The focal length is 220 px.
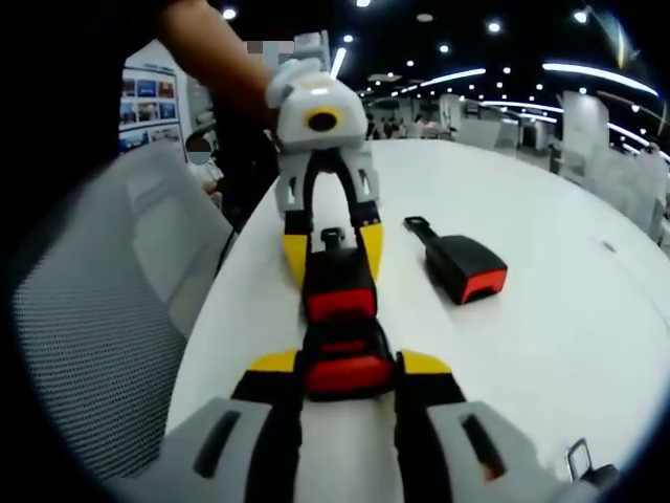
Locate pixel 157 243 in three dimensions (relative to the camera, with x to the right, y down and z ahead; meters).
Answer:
(-0.187, -0.013, 0.166)

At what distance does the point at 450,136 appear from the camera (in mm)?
3953

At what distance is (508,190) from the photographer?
383mm

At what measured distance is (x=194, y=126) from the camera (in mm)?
1582

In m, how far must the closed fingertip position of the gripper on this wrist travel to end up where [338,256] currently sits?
0.08

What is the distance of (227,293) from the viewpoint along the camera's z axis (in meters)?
0.19

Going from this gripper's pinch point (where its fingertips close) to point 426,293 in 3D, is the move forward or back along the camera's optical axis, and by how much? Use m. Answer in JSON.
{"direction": "forward", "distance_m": 0.042}

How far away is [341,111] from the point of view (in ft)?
0.47

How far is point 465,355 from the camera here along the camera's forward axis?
116mm

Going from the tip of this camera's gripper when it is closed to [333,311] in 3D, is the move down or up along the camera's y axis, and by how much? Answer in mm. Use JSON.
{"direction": "up", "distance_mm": 27}

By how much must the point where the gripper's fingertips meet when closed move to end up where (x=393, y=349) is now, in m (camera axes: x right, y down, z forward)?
(0.029, -0.002, 0.005)

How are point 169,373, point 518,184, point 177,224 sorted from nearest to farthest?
point 169,373, point 177,224, point 518,184

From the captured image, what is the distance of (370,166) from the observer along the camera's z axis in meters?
0.19

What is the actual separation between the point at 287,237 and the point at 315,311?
0.07 metres

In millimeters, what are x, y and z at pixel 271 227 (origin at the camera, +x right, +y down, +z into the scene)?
(-101, -41, 306)

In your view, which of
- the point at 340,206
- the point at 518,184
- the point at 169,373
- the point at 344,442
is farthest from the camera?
the point at 518,184

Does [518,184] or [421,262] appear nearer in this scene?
[421,262]

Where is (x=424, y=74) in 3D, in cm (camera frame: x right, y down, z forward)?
(204.9, -450.0, 379.2)

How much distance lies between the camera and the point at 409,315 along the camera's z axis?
152 millimetres

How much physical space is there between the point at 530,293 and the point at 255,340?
0.773 ft

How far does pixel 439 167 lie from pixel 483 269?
52.7cm

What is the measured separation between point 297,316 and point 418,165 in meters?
0.59

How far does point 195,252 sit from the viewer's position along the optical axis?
0.22 m

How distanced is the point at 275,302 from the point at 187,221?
0.533 ft

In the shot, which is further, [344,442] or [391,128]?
[391,128]

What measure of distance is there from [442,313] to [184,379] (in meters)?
0.20

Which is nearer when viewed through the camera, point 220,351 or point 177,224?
point 220,351
